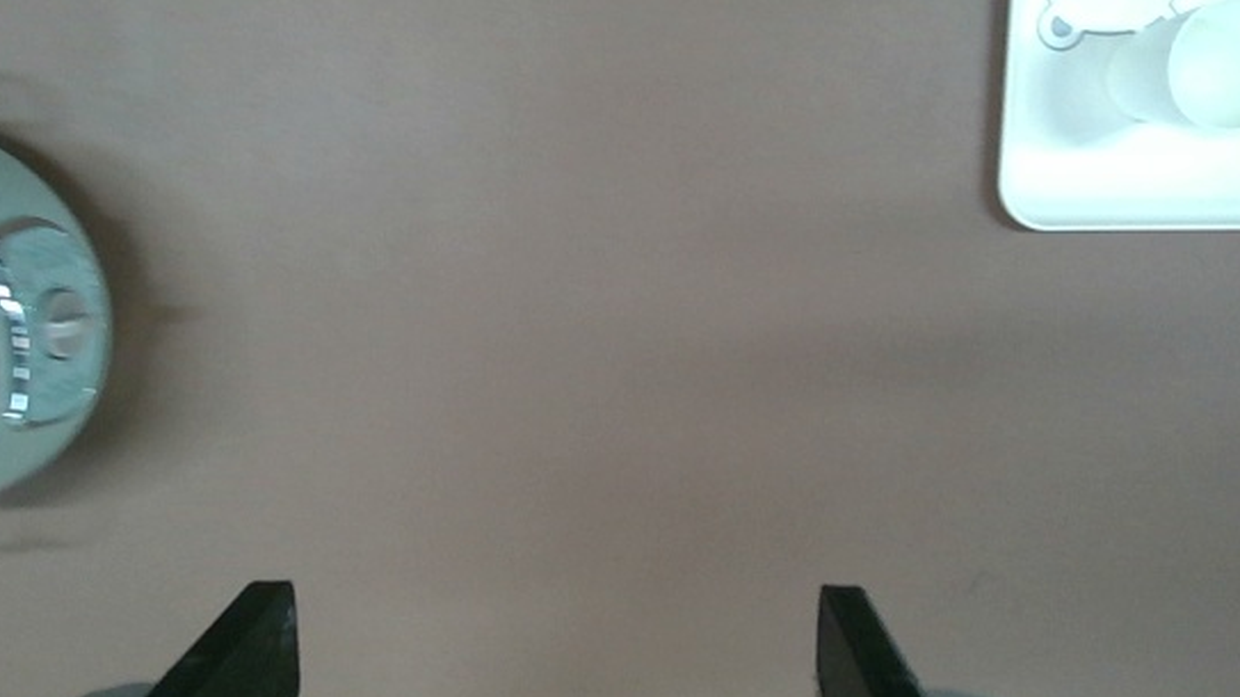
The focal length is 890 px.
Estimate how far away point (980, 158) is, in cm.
58.7
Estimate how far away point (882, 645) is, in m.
0.125
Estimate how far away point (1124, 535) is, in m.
0.632
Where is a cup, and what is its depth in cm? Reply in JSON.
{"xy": [1222, 65], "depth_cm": 50.4}
